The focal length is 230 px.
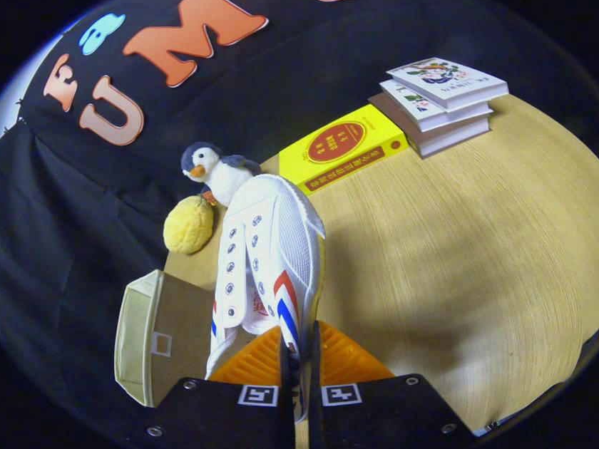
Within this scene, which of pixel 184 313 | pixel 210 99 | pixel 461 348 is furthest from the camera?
pixel 210 99

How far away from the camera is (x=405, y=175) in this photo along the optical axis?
0.348 metres

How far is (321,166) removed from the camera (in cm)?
43.2

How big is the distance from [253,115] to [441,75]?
53.9 cm

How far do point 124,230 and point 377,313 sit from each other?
115.4cm

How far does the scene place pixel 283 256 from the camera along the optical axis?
13.3 centimetres

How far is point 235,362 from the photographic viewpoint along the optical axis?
89 millimetres

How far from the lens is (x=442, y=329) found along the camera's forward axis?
0.204m

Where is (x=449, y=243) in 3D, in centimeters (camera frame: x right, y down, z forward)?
(18.8, 2.6, 25.1)

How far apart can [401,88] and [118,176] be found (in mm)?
1164

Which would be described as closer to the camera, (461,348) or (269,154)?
(461,348)

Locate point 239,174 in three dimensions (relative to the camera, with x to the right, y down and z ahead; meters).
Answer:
(-0.140, -0.134, 0.528)

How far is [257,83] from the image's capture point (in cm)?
54.0

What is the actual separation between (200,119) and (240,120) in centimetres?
14.1

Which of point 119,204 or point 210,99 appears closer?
point 210,99

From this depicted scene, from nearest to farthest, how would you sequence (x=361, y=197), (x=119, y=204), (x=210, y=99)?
(x=361, y=197)
(x=210, y=99)
(x=119, y=204)

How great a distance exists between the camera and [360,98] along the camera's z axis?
0.561 metres

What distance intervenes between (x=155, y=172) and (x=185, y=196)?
207 millimetres

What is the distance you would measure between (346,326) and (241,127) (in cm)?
69.7

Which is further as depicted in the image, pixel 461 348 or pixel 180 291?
pixel 180 291

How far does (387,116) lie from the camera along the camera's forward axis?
41.1 centimetres

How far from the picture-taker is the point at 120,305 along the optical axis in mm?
807

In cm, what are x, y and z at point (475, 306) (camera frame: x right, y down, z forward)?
(19.8, 10.3, 19.1)
